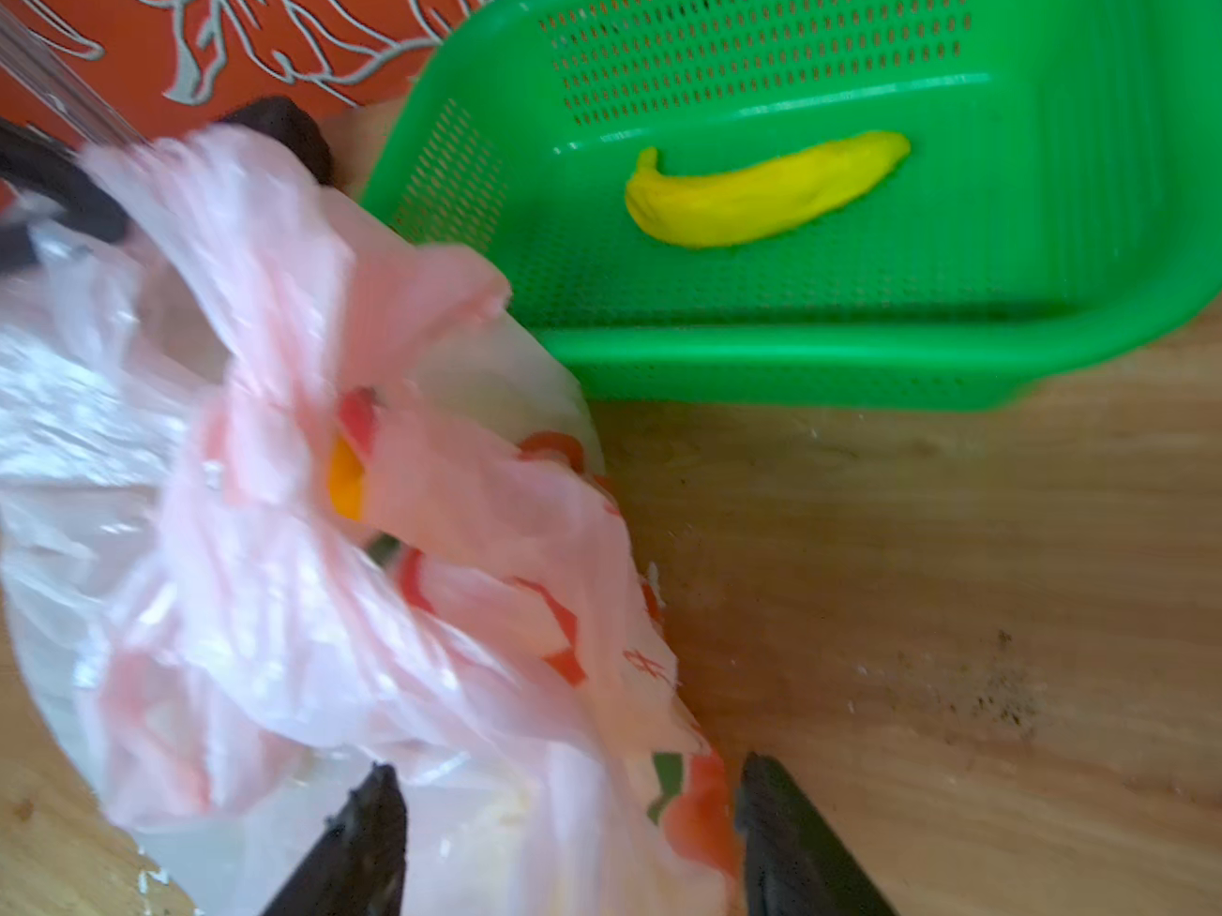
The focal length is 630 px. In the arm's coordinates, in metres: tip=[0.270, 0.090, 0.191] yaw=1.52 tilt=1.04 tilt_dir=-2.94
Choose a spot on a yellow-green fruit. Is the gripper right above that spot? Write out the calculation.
Yellow-green fruit: at (718, 210)
Where the gripper would land: (766, 824)
Offset right in the picture: about 0.016 m, ignoring height (the point only appears left of the landing spot because of the viewpoint)
Offset up in the picture: about 0.277 m
Picture right, in the arm's axes = (cos(yaw), sin(yaw)) = (cos(1.52), sin(1.52)) = (0.051, 0.999)
Picture up, in the arm's axes = (-sin(yaw), cos(yaw)) = (-0.999, 0.051)
Move = offset right * picture right + offset up * picture up = 0.016 * (0.051, 0.999) + 0.277 * (-0.999, 0.051) = (-0.276, 0.030) m
Goal = tip + move = (0.270, 0.090) + (-0.276, 0.030) = (-0.006, 0.120) m
Length of the move = sqrt((-0.276)^2 + 0.030^2) = 0.278 m
Lined up (within 0.02 m)? 0.278 >= 0.02, so no
